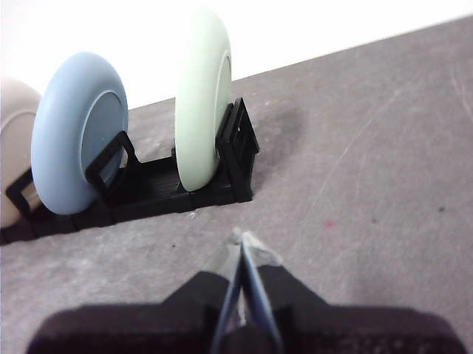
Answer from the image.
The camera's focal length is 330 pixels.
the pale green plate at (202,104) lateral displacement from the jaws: Left 3.5 centimeters.
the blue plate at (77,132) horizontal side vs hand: Left.
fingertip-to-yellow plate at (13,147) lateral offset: Left 28.7 centimeters.
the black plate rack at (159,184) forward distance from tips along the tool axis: 31.0 centimeters.
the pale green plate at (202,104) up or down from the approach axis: Up.
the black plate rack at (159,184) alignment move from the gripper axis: Left 11.4 centimeters, then down 10.4 centimeters.
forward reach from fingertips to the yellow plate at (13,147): 29.1 centimeters.
